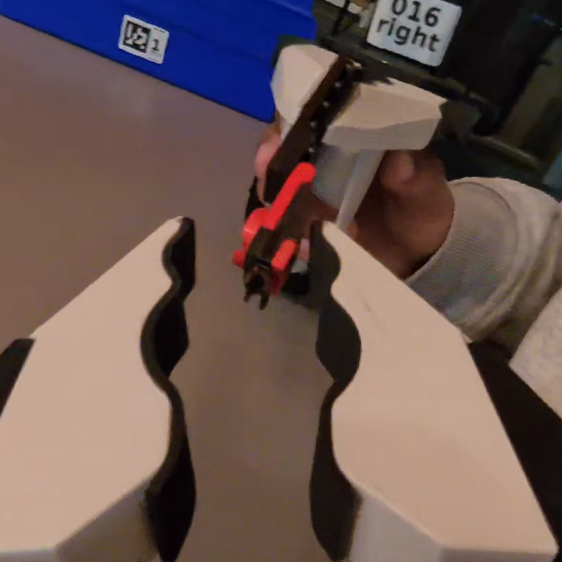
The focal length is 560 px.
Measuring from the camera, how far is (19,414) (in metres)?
0.079

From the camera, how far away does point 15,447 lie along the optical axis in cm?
7.4

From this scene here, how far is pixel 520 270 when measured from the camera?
33.8cm

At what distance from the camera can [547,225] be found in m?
0.350

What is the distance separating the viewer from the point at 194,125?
1.533ft

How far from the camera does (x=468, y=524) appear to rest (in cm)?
6.7

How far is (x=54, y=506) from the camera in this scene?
0.067 metres

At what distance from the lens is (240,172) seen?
16.87 inches

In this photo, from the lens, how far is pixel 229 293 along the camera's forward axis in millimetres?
304
